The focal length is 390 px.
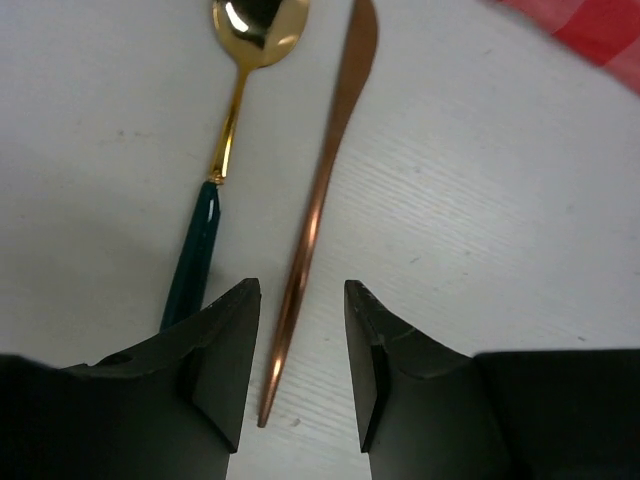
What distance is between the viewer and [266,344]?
18.9 cm

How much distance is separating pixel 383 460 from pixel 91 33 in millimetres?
195

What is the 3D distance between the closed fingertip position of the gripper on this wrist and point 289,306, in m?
0.041

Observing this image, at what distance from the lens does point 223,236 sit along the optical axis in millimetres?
182

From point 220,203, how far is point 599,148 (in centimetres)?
20.1

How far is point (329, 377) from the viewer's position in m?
0.196

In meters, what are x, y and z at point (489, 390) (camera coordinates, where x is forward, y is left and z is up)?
(0.036, -0.015, -0.013)

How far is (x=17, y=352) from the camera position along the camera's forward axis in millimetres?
171

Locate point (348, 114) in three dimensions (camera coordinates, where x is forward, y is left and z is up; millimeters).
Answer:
(184, -12, 62)

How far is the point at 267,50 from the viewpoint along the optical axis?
0.567ft

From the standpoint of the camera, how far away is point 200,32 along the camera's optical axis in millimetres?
173

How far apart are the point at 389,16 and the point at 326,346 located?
16.2cm

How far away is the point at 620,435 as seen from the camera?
30 millimetres

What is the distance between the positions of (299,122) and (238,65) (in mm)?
37

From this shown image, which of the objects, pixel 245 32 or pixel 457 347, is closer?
pixel 245 32

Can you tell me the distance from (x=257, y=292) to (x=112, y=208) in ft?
0.268

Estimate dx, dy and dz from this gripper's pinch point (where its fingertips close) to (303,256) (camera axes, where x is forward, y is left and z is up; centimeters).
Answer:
(3.6, 0.3, 1.1)

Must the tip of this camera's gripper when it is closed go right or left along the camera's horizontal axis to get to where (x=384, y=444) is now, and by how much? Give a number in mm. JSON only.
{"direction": "right", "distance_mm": 17}

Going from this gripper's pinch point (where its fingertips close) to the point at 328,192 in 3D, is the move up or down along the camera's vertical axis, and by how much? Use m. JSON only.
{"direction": "up", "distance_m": 0.042}

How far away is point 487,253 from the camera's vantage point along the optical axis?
20.4 centimetres

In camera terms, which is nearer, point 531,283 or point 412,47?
point 412,47

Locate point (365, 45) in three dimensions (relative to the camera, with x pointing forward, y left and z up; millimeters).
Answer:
(183, -20, 94)

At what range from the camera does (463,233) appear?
0.201 m

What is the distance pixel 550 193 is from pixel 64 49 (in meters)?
0.241
